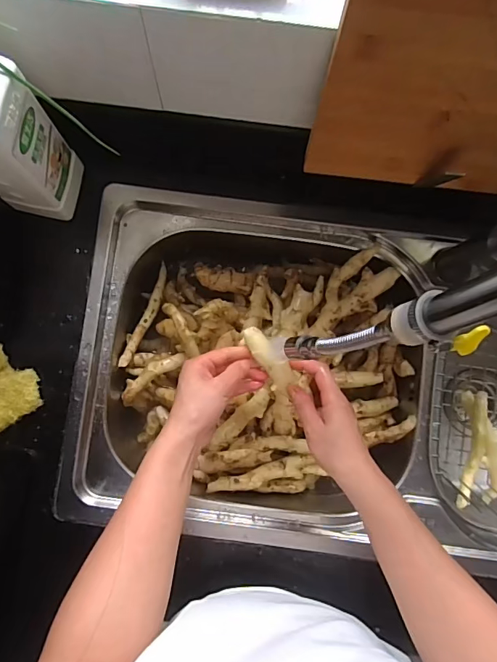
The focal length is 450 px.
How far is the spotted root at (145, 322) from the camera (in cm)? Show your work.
Edges: (167, 270), (121, 368)
Real size ≈ 15.2 cm
Size in pixels = √((167 - 121)² + (368 - 270)²) = 108 px
Distance = focal length × real size / size in pixels = 450 × 15.2 / 108 = 63.3 cm
